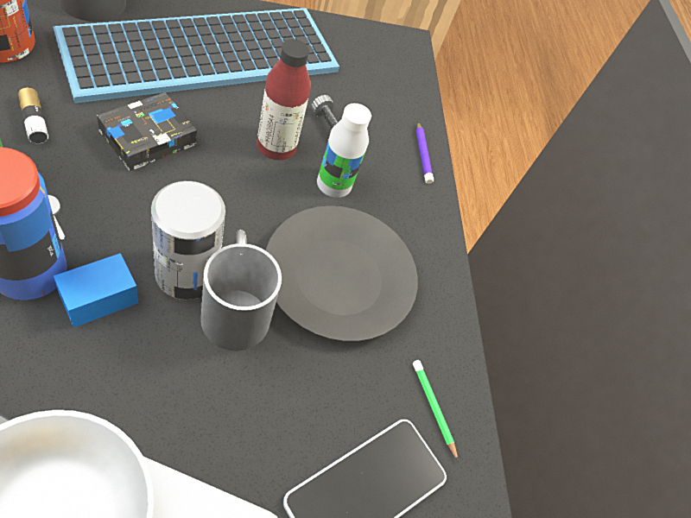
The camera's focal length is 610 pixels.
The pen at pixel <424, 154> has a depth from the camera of 82.6 cm.
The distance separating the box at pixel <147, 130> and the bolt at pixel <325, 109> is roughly 23.2 cm.
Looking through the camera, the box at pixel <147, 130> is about 71.9 cm away.
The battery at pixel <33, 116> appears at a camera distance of 70.1 cm.
